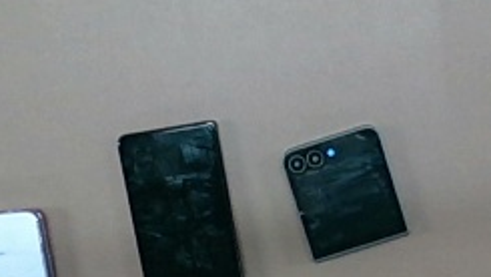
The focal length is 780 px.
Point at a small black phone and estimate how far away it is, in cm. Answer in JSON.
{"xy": [339, 175], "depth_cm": 55.8}
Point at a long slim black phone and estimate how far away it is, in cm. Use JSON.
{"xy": [173, 169], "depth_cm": 55.3}
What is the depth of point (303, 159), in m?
0.556
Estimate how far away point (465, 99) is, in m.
0.551
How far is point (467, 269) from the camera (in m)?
0.576
